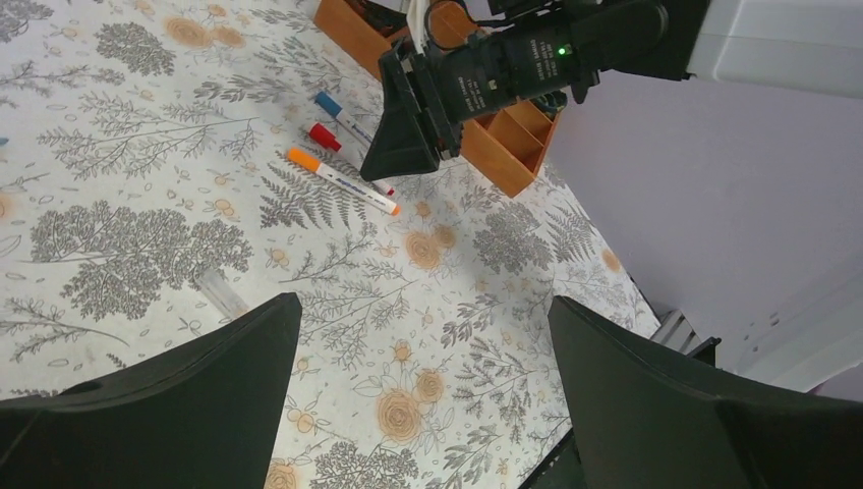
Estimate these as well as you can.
Is the blue-ended pen at pixel [325, 101] positioned on the right of my jaws? nope
Horizontally, is the red-ended pen at pixel [319, 132] to the left or right of the gripper in the frame? left
